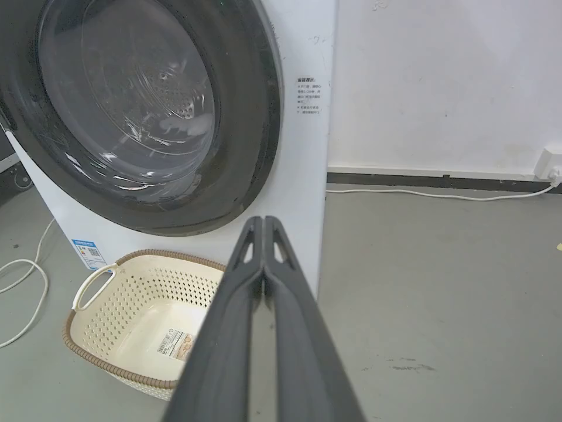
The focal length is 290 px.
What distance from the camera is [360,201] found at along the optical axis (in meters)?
0.977

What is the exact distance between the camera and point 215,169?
41.9 centimetres

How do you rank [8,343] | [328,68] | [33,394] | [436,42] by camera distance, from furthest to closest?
[436,42] → [8,343] → [33,394] → [328,68]

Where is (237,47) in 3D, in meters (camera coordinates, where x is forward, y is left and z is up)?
(0.315, 0.049, 0.184)

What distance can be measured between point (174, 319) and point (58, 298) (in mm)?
338

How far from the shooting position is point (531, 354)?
566 millimetres

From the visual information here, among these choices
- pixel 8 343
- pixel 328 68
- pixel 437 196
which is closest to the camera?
pixel 328 68

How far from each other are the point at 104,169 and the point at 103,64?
177 mm

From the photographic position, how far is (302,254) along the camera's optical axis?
0.543m

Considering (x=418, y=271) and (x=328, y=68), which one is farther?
(x=418, y=271)

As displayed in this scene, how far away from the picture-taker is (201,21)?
0.315 metres

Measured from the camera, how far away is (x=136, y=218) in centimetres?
50.7

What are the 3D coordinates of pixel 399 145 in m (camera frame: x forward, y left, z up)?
(0.944, -0.375, 0.209)

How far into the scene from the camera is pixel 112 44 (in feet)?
1.302

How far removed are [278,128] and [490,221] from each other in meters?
0.806

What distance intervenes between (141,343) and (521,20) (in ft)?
3.830

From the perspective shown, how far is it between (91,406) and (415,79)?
1.085 m

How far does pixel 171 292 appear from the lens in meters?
0.650

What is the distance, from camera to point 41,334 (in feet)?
1.990

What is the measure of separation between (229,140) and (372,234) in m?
0.593

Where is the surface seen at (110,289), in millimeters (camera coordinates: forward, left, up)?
(561, 353, -162)

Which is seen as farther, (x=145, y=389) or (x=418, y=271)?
(x=418, y=271)

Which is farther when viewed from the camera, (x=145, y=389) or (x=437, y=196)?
(x=437, y=196)
